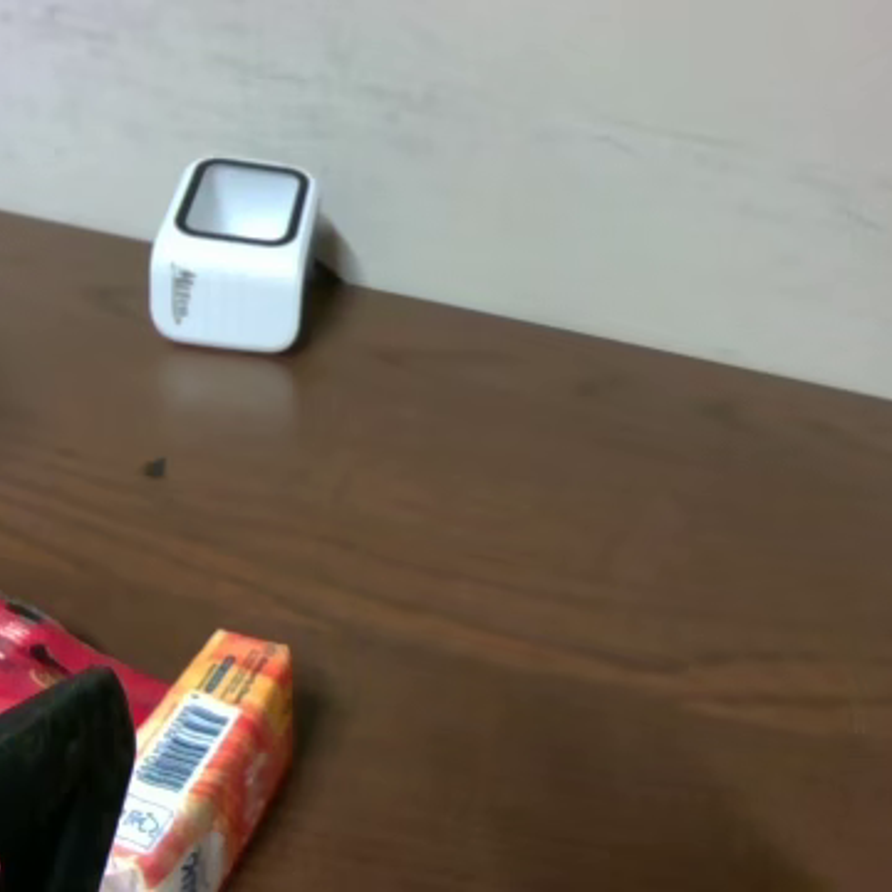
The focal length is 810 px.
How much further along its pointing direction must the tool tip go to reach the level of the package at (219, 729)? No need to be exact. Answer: about 9 centimetres
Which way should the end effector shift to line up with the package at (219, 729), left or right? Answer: left
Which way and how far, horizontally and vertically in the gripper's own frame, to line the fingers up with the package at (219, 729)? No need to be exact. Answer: 8 centimetres left / 9 centimetres down
